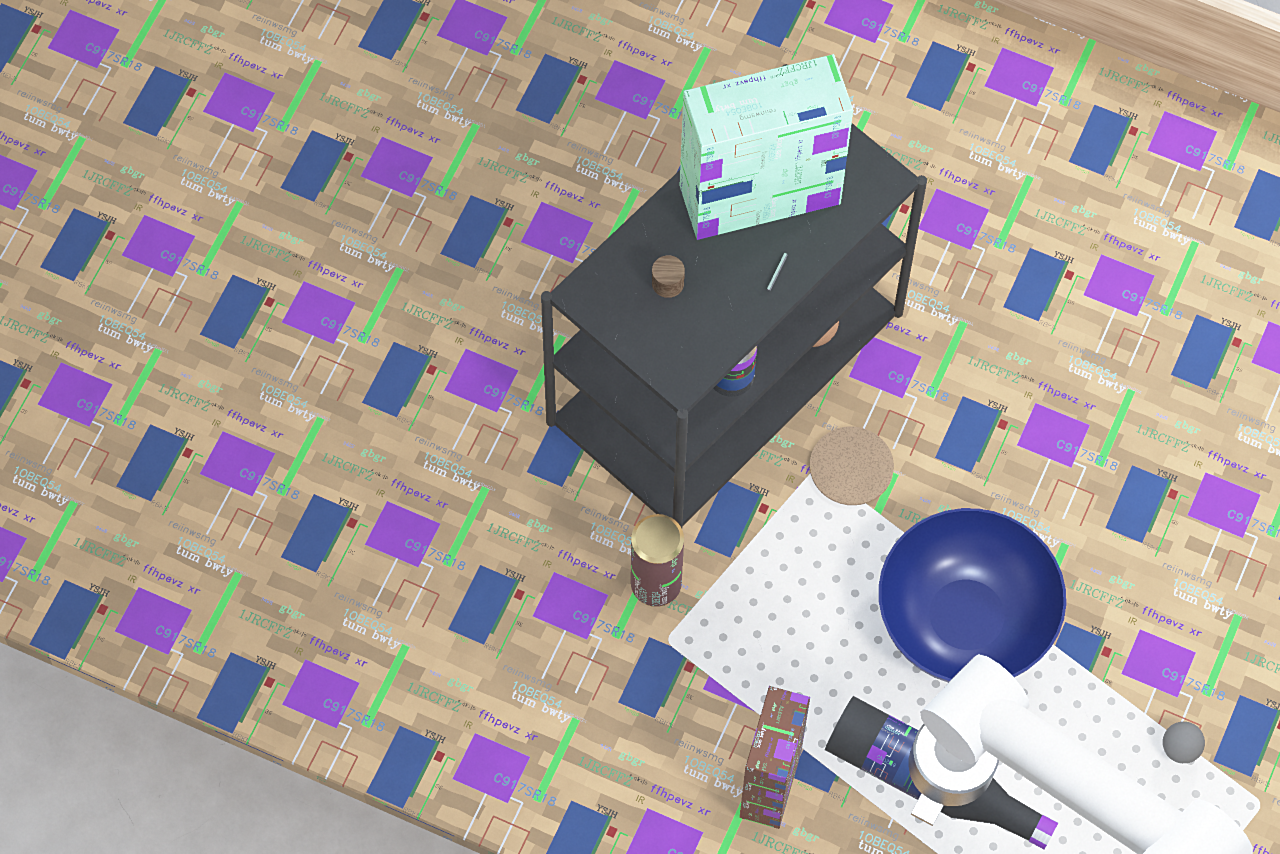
Let me know the depth of the coaster @ (x=851, y=466). In m, please. Tell me briefly.

The camera is 3.70 m from the coaster @ (x=851, y=466).

what is distance of the bottle @ (x=889, y=763) to the camera
In m, please. Tell me briefly.

The camera is 3.37 m from the bottle @ (x=889, y=763).

I need to know: is the box @ (x=774, y=757) over 1.8 m from the camera? (yes/no)

Yes

What distance is the spot at (x=1271, y=693) from the camera at, in m? Tell me briefly.

I'd estimate 3.61 m.

Please tell me the depth of the spot at (x=715, y=247) as seen from the camera. In m, please. Tell me briefly.

Its depth is about 3.46 m.

Distance, the coaster @ (x=851, y=466) to the box @ (x=774, y=757), in m? Tell me briefly.

Looks like 0.42 m.

